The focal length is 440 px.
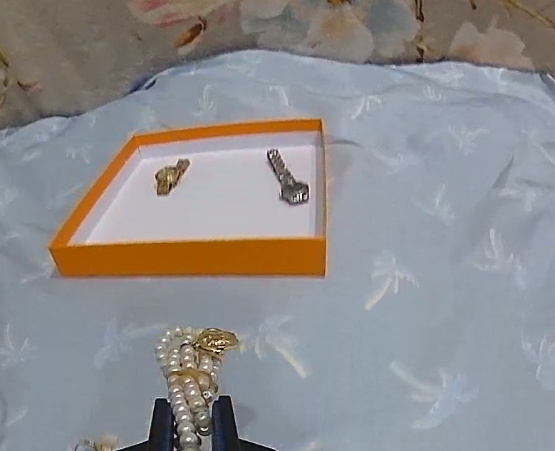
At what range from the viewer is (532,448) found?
0.17 meters

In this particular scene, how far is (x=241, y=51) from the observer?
551 millimetres

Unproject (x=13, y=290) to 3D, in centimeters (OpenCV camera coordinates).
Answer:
(-21.2, 4.7, 30.8)

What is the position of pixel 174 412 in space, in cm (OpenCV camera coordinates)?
(-2.7, 5.0, 10.8)

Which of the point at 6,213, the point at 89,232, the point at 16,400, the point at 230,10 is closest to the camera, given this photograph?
the point at 16,400

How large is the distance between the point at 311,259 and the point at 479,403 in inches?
5.44

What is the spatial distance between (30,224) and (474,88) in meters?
0.54

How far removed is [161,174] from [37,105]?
0.34m

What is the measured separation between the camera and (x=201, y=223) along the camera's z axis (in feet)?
1.19

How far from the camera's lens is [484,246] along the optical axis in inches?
11.85

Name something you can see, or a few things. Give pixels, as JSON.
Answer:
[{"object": "pearl bracelet", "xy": [187, 395]}]

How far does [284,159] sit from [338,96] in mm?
112

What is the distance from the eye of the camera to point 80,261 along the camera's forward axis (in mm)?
306

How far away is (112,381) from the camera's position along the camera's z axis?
0.749 ft

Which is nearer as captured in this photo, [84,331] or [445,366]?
[445,366]

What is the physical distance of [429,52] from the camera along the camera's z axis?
539 millimetres

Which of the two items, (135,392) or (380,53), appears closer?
(135,392)

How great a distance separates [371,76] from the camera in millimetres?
512
